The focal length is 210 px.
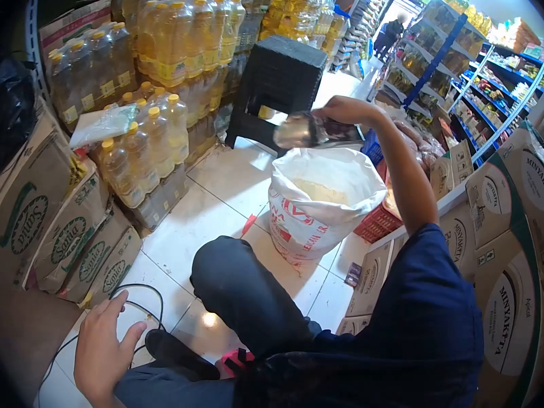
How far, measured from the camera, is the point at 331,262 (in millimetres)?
892

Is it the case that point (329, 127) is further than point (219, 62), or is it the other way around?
point (219, 62)

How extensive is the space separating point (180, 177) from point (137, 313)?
56.2 centimetres

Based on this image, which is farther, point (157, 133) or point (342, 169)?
point (342, 169)

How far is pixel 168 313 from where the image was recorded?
2.041 ft

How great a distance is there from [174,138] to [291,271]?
64.7 centimetres

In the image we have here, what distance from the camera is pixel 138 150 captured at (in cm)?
43.1

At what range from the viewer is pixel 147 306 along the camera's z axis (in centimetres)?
60.9

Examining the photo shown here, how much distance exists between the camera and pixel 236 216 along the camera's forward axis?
901 mm

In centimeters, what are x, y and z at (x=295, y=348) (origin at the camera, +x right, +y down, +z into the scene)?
(4.5, 29.6, 35.0)

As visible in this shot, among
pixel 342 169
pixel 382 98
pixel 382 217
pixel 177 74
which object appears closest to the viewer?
pixel 177 74

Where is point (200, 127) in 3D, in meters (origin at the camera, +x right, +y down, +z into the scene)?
(-0.319, -0.336, 0.841)

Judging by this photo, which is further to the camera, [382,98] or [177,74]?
[382,98]

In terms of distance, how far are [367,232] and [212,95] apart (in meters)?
0.95

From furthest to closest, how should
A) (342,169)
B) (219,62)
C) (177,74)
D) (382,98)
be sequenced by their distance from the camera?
(382,98)
(342,169)
(219,62)
(177,74)

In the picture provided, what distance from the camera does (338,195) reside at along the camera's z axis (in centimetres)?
83.4

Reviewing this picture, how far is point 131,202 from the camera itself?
1.674 feet

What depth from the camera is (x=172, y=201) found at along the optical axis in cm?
80.0

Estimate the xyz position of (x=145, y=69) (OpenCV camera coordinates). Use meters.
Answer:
(-0.395, -0.413, 0.452)

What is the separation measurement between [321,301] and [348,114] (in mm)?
736

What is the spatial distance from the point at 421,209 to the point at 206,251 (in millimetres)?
370

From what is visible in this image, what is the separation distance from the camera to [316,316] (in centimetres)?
74.3

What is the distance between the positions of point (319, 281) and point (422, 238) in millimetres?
633
